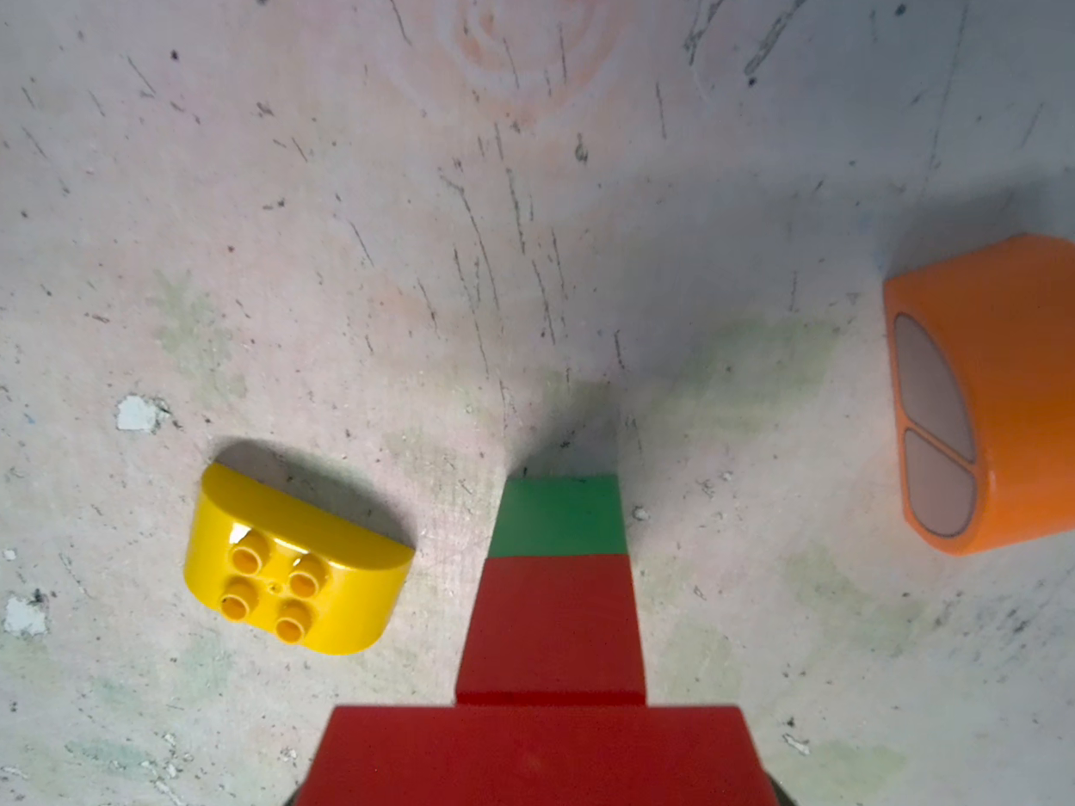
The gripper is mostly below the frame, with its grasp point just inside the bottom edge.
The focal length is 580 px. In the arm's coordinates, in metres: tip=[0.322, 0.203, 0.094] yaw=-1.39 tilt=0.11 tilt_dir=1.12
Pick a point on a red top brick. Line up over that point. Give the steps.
Red top brick: pixel (538, 782)
Going straight down, the gripper lands at: (550, 531)
Offset right in the image ≈ 0.003 m
Offset up in the image ≈ 0.028 m (measured in the arm's xy plane; from this camera angle, the point appears below the landing spot)
Image right, in the arm's axes = (cos(yaw), sin(yaw)) = (cos(-1.39), sin(-1.39)) = (0.180, -0.984)
Image up, in the arm's axes = (-sin(yaw), cos(yaw)) = (0.984, 0.180)
Move = offset right × image right + offset up × image up = 0.003 × (0.180, -0.984) + 0.028 × (0.984, 0.180) = (0.028, 0.002) m
Target = tip + move = (0.322, 0.203) + (0.028, 0.002) = (0.350, 0.205) m
Length of the move = √(0.028² + 0.002²) = 0.028 m
Lined up before the move (within 0.02 m)? 0.028 ≥ 0.02, so no
